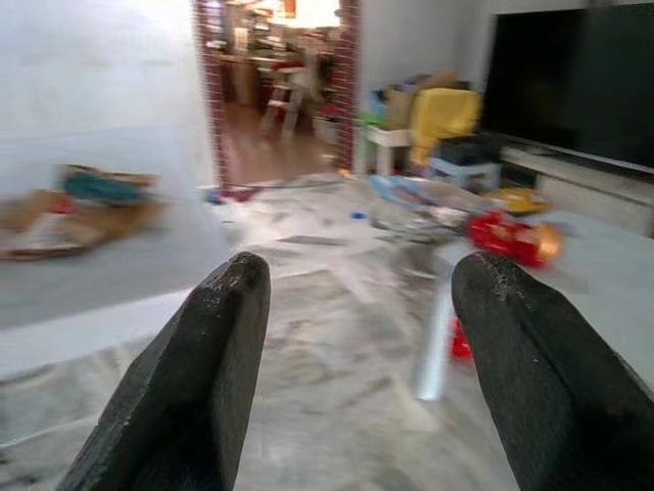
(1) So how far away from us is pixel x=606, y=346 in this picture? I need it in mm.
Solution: 66 mm.
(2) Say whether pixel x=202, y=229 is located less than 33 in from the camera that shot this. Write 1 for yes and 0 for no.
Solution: 1
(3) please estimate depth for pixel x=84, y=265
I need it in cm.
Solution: 43.3 cm.
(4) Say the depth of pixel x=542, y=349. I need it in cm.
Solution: 6.5 cm.
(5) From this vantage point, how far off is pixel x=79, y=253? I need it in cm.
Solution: 45.5 cm.
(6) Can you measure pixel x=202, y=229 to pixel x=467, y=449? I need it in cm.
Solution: 90.0 cm.
